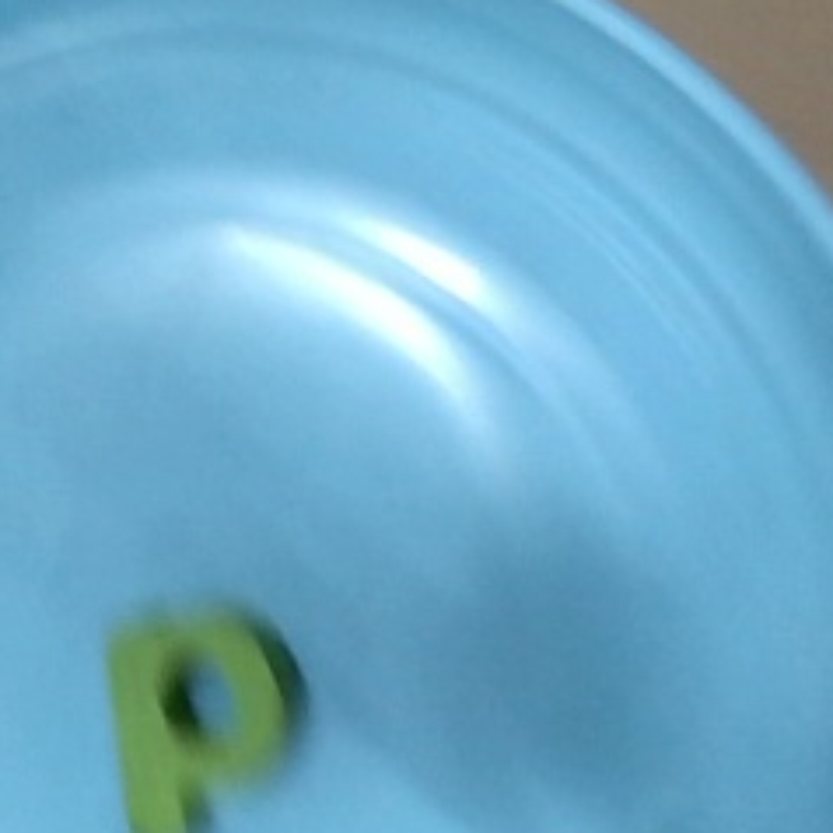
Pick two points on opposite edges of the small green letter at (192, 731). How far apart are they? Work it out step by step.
Physical size ≈ 2.5 cm
Edges: (121, 741), (291, 719)
Apparent size = √((291 − 121)² + (741 − 719)²) = 171 px
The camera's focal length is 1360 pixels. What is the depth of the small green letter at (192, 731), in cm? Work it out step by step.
Depth = focal length × physical size / apparent size = 1360 × 2.5 / 171 = 19.9 cm
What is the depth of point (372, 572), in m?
0.182
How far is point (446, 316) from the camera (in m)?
0.178
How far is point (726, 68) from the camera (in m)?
0.171
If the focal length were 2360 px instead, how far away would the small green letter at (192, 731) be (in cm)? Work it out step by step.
Depth = focal length × physical size / apparent size = 2360 × 2.5 / 171 = 34.5 cm
